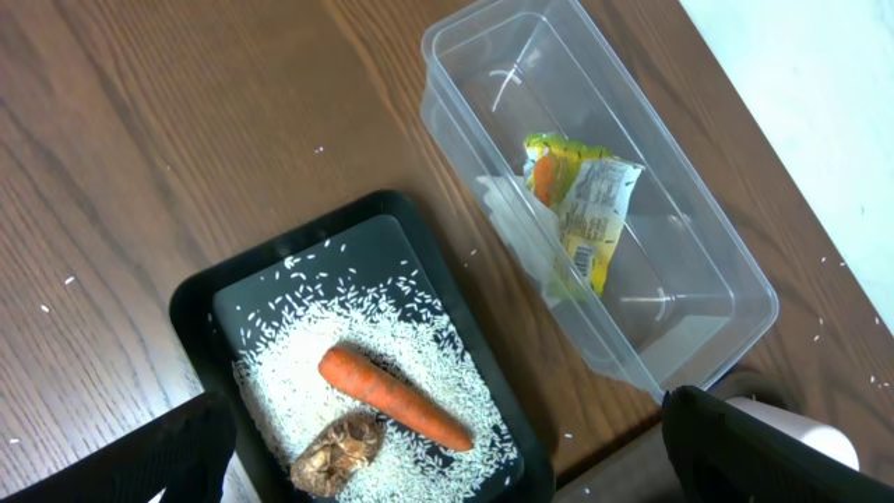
end effector proximity winner the carrot at <349, 370> vs the black tray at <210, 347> = The carrot
